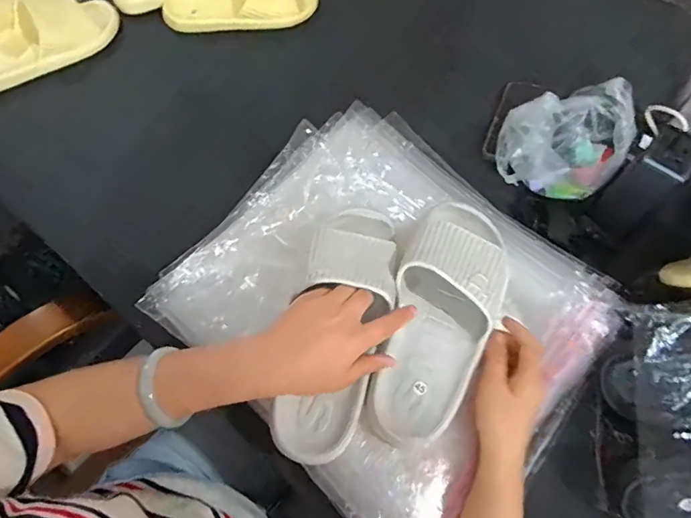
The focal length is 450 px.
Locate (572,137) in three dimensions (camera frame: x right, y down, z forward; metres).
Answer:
(0.298, -0.159, 0.594)

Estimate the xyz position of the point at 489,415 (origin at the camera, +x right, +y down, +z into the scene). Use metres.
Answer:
(0.132, 0.144, 0.416)

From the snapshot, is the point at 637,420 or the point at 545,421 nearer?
the point at 637,420

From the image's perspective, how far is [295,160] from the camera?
1.832 feet

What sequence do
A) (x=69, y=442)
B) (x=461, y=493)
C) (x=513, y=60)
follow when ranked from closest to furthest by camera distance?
1. (x=69, y=442)
2. (x=461, y=493)
3. (x=513, y=60)

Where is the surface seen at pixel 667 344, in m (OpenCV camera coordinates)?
(0.286, 0.076, 0.402)

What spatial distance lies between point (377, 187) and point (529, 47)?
1.922ft

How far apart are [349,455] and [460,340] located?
0.160 m

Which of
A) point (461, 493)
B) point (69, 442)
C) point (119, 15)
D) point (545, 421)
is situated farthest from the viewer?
point (119, 15)

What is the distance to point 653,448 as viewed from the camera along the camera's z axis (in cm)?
40.3

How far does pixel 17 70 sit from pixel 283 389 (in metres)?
0.665

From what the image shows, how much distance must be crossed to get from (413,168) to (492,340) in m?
0.235

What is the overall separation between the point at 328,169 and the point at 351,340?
0.214 metres

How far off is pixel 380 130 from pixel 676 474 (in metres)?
0.464

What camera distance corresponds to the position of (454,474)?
433mm

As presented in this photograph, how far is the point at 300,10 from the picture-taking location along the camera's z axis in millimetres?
739

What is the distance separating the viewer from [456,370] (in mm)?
455

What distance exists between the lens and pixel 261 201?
0.535m

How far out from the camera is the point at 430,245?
0.469m

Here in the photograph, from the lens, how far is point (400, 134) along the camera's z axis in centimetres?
59.2

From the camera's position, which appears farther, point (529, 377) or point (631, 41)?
point (631, 41)

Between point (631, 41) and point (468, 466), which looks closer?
point (468, 466)

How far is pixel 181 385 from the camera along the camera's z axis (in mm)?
383
